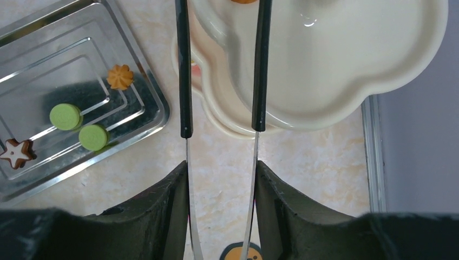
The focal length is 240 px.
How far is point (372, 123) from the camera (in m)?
0.448
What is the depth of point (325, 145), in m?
0.439
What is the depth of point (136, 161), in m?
0.414
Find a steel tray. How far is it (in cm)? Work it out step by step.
Position in the image: (63, 46)
Edges: (17, 22), (89, 165)
Size in the image = √((89 − 17)² + (165 − 22)²) = 160 px
Physical size ≈ 26.0 cm
Depth = focal length × physical size / size in the image = 240 × 26.0 / 160 = 39.0 cm
